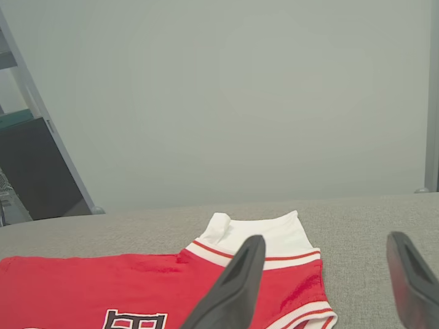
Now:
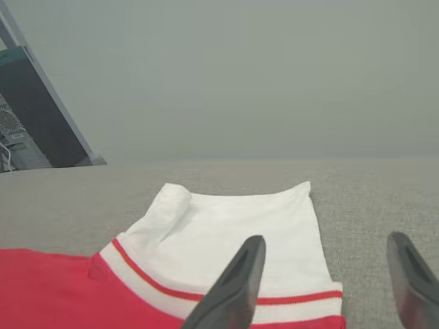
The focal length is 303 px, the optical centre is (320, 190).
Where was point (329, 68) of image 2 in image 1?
[297, 137]
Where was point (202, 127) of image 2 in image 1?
[195, 182]
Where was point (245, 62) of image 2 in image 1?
[234, 133]
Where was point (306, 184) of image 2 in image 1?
[294, 212]
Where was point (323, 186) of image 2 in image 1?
[303, 213]
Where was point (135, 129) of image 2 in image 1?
[135, 185]
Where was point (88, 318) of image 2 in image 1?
[187, 281]
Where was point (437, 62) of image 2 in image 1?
[372, 133]
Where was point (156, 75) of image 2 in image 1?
[161, 142]
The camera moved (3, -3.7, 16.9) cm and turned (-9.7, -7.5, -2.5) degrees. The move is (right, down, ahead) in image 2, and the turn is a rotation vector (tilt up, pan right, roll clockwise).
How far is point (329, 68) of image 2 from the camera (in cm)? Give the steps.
Match in image 1: (297, 137)
Lens distortion: small
Corrected for the turn = (297, 137) rotated by (9.7, 7.5, 2.5) degrees = (340, 82)
Disparity in y = 82 - 68 = 14 px
Pixels from centre = 82 - 190 = -108 px
Depth = (focal length * move down - pixels from centre * move ahead) / disparity = (303 * (-3.7) - (-108) * 16.9) / 14 = (-1121.1 - (-1825.2)) / 14 = 704.1 / 14 = 50.3 cm
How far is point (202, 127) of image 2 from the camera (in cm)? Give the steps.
Match in image 1: (195, 182)
Lens distortion: small
Corrected for the turn = (195, 182) rotated by (9.7, 7.5, 2.5) degrees = (239, 127)
Disparity in x = 239 - 202 = 37 px
Pixels from centre = 239 - 320 = -81 px
Depth = (focal length * move right - pixels from centre * move ahead) / disparity = (303 * 3 - (-81) * 16.9) / 37 = (909 - (-1368.9)) / 37 = 2277.9 / 37 = 61.6 cm
